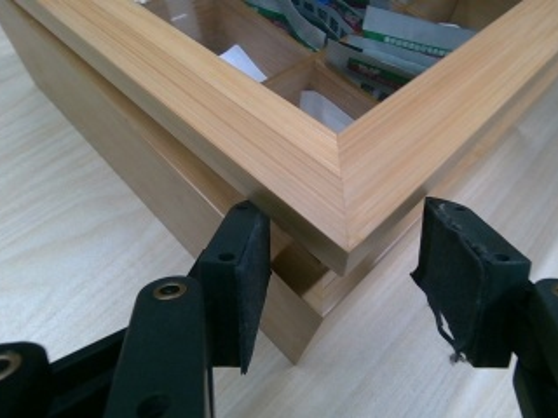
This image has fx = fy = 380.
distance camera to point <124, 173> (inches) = 7.7
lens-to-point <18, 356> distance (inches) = 2.4
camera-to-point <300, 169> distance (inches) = 3.4
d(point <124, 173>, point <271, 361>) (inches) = 4.5
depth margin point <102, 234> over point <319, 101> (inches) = 1.0
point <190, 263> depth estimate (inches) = 7.4
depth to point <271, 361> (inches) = 6.6
